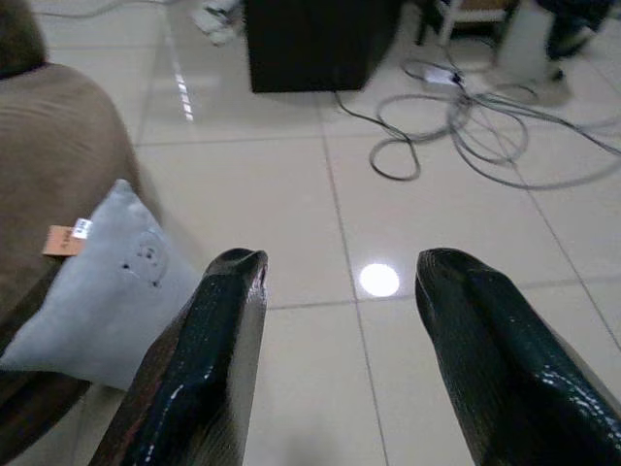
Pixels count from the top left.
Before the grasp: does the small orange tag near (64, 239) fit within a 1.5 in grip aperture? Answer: no
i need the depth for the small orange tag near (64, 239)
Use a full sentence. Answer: The small orange tag near (64, 239) is at a depth of 21.4 in.
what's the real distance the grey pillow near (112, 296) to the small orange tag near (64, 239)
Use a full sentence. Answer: As the crow flies, the grey pillow near (112, 296) to the small orange tag near (64, 239) is 4.2 in.
